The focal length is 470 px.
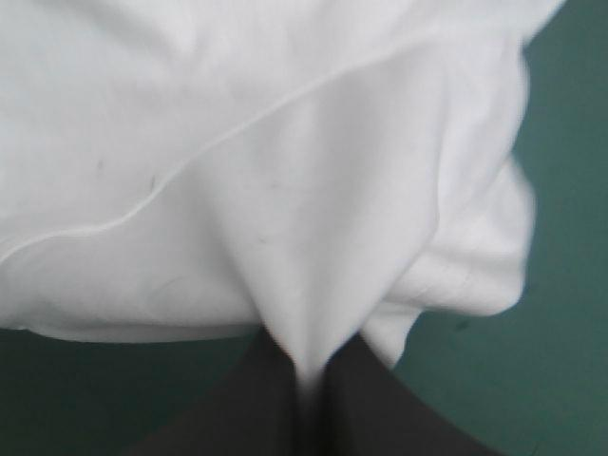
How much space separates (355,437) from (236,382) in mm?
24

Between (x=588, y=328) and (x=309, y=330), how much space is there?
0.547 feet

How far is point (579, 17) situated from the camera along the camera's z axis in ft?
0.69

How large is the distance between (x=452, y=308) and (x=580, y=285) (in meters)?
0.06

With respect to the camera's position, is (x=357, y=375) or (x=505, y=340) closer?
(x=357, y=375)

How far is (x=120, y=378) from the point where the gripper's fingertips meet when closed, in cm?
13.1

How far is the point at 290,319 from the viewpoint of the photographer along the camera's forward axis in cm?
10.3

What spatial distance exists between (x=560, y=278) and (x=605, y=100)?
0.08 meters

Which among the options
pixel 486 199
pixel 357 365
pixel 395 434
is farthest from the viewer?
pixel 486 199

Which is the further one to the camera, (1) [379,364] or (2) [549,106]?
(2) [549,106]

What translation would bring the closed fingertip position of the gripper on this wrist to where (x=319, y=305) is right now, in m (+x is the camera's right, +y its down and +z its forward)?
(0.003, -0.009, -0.013)

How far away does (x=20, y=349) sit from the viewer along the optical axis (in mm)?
215

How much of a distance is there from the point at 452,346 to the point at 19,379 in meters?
0.20

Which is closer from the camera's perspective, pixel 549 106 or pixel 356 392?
pixel 356 392

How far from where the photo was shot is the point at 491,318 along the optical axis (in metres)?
0.21

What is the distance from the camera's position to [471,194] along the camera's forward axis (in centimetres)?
20.2

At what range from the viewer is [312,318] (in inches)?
4.08

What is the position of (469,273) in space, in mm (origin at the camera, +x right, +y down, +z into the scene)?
(71, 29, 200)

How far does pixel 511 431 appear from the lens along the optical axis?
20.7 centimetres

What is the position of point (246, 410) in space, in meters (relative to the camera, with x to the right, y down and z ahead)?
(-0.008, 0.030, 0.070)

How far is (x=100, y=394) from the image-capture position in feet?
0.70

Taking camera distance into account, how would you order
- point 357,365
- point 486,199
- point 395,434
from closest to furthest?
1. point 395,434
2. point 357,365
3. point 486,199

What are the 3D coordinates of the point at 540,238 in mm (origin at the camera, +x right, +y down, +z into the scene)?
(104, 15, 208)

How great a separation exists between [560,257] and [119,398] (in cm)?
20.5

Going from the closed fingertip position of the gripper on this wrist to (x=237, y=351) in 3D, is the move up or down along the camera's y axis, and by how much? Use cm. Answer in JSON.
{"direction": "down", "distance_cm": 3.4}

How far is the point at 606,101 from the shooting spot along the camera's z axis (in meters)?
0.20

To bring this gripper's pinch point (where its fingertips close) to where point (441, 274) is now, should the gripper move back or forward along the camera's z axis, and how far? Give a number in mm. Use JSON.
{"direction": "forward", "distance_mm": 74}
